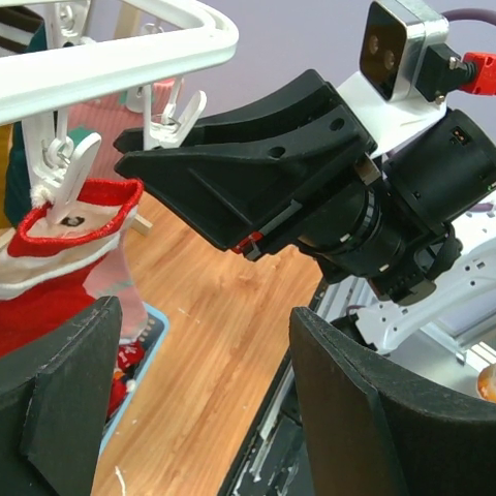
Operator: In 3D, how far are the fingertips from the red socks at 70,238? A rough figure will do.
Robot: About 0.08 metres straight-line.
